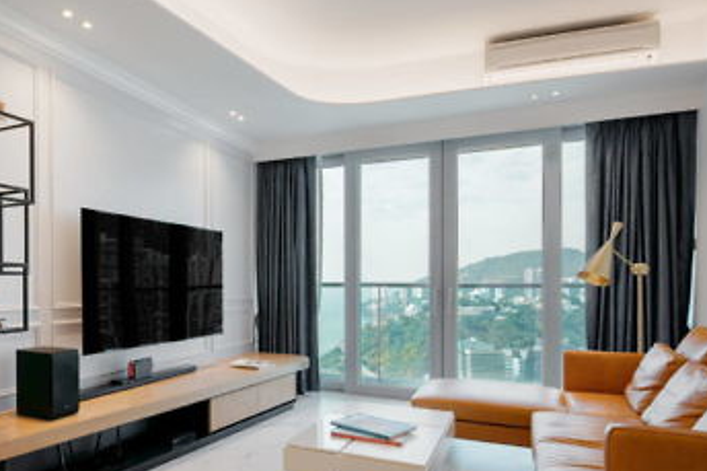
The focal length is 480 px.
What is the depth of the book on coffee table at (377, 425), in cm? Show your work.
Endpoints: (332, 419), (411, 433)
Actual span ~ 36.9 cm
Span in the image = sqrt((411 - 332)**2 + (433 - 419)**2) = 80 px
Depth = focal length * actual span / span in the image = 480 * 36.9 / 80 = 221.4 cm
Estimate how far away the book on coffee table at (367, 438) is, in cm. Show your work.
Endpoints: (330, 434), (404, 442)
Actual span ~ 33.0 cm
Span in the image = sqrt((404 - 330)**2 + (442 - 434)**2) = 74 px
Depth = focal length * actual span / span in the image = 480 * 33.0 / 74 = 214.1 cm
